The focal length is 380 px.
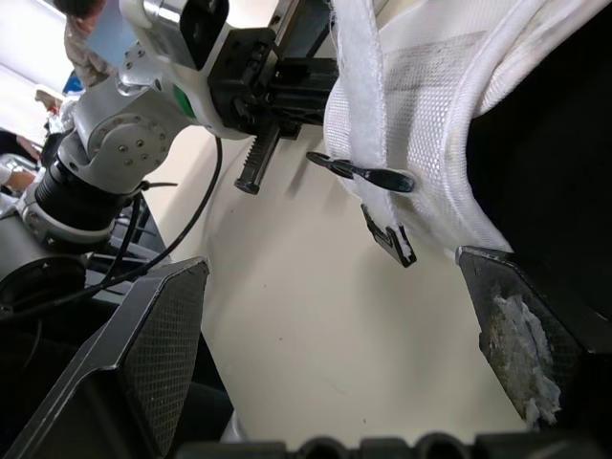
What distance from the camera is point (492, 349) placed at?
0.08m

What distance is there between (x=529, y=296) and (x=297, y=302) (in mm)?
131

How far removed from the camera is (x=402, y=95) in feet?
0.35

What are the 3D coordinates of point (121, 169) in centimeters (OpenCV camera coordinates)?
(-11.9, -4.1, 24.2)

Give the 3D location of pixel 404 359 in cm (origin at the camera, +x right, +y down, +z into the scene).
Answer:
(3.5, 4.6, 13.7)

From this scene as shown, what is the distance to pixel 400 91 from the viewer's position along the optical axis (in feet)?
0.36

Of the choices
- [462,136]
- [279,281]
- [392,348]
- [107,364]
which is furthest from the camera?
[279,281]

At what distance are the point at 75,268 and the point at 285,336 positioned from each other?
18.4cm

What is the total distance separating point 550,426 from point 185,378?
7.0 cm

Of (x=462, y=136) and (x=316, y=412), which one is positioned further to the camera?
(x=316, y=412)

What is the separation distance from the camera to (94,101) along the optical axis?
0.23 meters

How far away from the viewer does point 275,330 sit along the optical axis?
19.5 cm

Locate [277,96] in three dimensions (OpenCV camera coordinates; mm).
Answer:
(-15, -73, 201)

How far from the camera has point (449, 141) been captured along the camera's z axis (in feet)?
0.30

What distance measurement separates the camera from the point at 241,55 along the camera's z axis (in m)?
0.19

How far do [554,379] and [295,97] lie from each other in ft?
0.56

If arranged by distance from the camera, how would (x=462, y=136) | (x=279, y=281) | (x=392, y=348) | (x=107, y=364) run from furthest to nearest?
(x=279, y=281), (x=392, y=348), (x=462, y=136), (x=107, y=364)

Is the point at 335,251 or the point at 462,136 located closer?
the point at 462,136

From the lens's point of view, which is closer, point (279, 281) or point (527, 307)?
point (527, 307)

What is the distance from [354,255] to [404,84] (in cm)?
8.6

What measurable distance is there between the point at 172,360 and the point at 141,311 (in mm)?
12

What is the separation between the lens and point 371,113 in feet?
0.31

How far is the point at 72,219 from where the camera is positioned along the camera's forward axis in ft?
0.85
